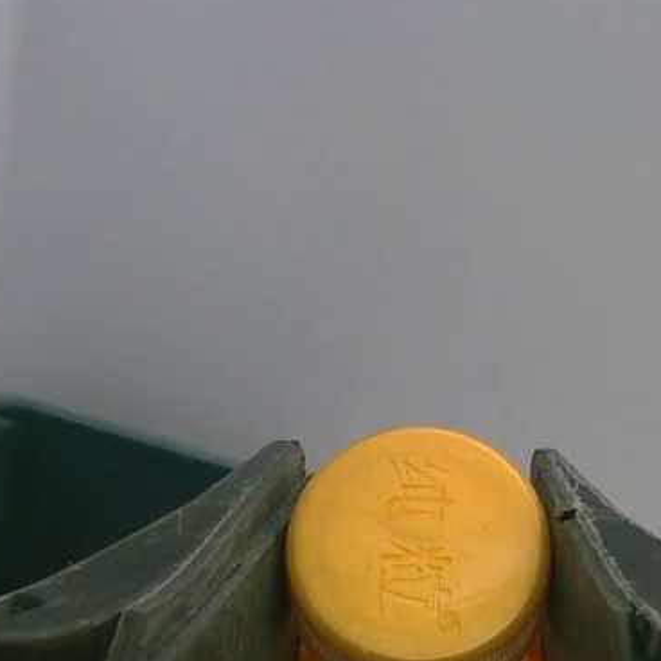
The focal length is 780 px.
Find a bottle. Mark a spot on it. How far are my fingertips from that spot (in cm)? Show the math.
Where the fingertips would meet: pixel (418, 461), depth ≈ 14.9 cm
Bottle: pixel (419, 534), depth ≈ 11.5 cm
Forward = object depth - fingertip depth = 11.5 - 14.9 = -3.4 cm
Right of the fingertips ≈ 0.1 cm
Down from the fingertips ≈ 0.7 cm
Straight-line distance = √(forward² + right² + down²) = √((-3.4)² + 0.1² + 0.7²) = 3.5 cm
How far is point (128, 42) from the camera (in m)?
0.507
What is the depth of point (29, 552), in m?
0.590
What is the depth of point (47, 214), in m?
0.554
